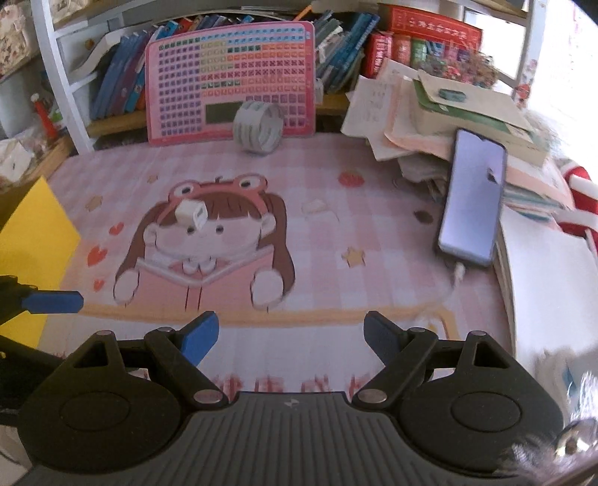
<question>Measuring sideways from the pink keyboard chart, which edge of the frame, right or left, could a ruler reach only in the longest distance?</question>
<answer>Right.</answer>
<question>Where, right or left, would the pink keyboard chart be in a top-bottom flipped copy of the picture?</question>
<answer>Left.</answer>
